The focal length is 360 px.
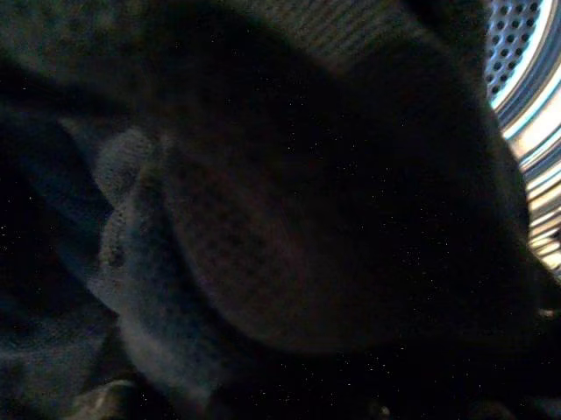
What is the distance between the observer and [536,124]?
0.40 meters

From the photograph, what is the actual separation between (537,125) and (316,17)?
44.0 cm

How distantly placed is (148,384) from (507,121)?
456mm

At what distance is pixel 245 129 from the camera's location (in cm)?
6.2

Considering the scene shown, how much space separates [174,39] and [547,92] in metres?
0.45

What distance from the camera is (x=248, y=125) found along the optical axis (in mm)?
62

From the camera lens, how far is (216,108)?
0.06 meters

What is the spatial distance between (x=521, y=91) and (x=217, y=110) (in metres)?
0.44

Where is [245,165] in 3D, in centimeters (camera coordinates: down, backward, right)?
(-0.7, -6.2, -0.6)

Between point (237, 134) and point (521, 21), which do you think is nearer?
point (237, 134)

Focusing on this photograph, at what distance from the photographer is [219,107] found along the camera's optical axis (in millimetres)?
63

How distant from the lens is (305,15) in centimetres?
6.1

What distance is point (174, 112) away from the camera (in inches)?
2.51

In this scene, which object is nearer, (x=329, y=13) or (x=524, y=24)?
(x=329, y=13)

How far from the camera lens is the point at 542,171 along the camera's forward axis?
409mm

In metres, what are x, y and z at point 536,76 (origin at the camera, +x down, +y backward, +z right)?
(-0.138, -0.378, 0.273)

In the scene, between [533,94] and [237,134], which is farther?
[533,94]

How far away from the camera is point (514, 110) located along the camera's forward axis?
395 millimetres

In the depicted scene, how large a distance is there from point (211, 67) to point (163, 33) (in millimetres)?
11

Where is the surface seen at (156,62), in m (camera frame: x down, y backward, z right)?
(-0.026, -0.065, -0.023)
